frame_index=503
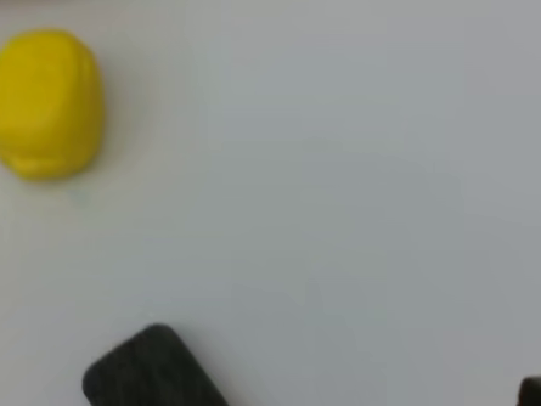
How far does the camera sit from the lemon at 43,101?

34.6 centimeters.

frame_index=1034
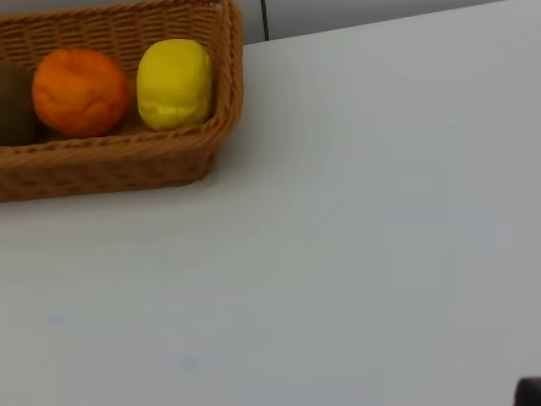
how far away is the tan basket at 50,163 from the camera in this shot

49.8 centimeters.

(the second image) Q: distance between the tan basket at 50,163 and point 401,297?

25.1 centimeters.

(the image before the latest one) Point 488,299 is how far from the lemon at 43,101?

23.4 centimeters.

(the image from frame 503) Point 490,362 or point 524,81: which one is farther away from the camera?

Point 524,81.

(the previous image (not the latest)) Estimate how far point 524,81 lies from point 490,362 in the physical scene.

16.1 centimeters.

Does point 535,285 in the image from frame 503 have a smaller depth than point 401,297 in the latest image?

Yes.

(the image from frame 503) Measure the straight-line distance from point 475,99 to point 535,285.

10.8 centimeters.

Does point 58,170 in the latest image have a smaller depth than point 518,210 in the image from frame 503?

No.

